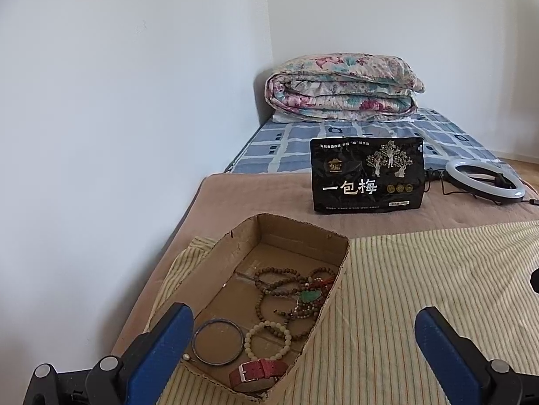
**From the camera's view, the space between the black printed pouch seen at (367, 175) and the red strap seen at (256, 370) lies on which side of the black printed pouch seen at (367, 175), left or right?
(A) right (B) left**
B

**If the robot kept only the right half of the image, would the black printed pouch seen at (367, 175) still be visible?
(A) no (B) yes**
B

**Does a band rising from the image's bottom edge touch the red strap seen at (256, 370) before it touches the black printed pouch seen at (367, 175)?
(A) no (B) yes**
B

